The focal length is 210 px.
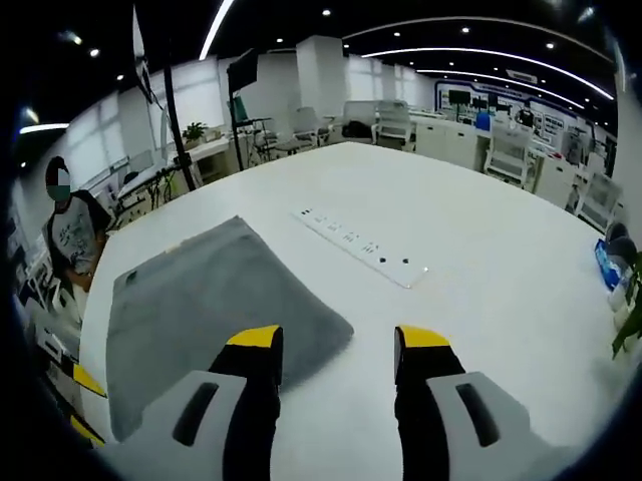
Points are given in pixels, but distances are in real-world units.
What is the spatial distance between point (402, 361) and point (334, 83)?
5.13 meters

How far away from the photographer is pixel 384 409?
13.7cm

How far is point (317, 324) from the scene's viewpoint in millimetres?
223

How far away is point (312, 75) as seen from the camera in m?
3.58

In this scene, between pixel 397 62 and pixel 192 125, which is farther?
pixel 397 62

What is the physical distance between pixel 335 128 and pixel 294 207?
9.579 feet

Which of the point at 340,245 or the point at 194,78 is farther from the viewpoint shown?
the point at 194,78

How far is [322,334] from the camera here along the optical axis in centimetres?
21.2

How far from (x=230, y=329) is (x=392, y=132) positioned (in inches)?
113.74

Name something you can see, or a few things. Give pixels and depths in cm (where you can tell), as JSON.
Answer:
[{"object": "person", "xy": [68, 235]}, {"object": "towel", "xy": [211, 301], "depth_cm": 25.3}, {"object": "white power strip", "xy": [363, 247], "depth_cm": 33.0}]

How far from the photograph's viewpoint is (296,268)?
0.989 feet

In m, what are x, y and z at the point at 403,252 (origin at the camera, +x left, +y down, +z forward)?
(-0.109, 0.025, 0.312)

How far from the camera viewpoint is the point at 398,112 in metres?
2.36

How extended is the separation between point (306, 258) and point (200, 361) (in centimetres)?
21.2

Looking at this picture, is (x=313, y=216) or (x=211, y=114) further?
(x=211, y=114)

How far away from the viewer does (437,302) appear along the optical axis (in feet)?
0.75

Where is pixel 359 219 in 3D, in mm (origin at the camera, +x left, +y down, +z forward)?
(-52, -29, 396)

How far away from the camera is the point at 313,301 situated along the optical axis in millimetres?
251
